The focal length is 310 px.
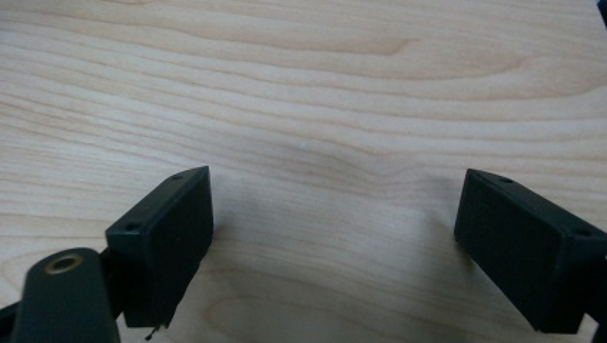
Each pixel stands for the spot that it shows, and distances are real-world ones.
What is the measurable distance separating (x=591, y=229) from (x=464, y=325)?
4.7 cm

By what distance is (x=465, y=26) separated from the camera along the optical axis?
0.151 meters

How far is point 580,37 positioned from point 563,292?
0.149m

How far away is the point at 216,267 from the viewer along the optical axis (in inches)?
3.87

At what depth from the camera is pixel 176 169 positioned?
0.374 ft

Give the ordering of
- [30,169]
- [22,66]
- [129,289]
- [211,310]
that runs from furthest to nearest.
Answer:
1. [22,66]
2. [30,169]
3. [211,310]
4. [129,289]

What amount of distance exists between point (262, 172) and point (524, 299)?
0.083m

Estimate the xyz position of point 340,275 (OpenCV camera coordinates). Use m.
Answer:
(0.012, 0.032, 0.097)

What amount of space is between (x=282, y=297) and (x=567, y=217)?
0.242 ft

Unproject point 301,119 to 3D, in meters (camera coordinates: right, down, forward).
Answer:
(0.000, -0.021, 0.124)

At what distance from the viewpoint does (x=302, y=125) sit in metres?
0.123

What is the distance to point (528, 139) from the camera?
0.397 feet

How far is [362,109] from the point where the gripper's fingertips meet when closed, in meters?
0.040

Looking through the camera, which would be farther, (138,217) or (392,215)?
(392,215)

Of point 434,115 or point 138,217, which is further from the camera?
point 434,115

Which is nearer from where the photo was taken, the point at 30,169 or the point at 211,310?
the point at 211,310

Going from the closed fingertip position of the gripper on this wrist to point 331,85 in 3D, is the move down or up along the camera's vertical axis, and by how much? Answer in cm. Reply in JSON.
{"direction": "up", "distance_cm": 4.6}

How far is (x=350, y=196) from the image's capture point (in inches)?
4.30

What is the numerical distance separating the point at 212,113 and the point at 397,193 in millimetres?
78

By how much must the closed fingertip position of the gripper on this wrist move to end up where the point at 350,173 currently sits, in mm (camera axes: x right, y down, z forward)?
(8, -8, 1)

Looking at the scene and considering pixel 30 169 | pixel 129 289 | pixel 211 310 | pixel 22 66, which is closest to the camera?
pixel 129 289

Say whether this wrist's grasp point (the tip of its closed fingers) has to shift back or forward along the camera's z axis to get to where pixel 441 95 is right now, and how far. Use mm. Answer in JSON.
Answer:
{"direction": "forward", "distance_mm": 19}

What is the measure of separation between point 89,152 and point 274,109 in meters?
0.072

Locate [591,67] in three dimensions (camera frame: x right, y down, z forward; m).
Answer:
(0.130, -0.047, 0.139)

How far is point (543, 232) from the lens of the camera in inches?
2.48

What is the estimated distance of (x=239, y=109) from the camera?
4.97 inches

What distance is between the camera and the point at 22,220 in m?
0.105
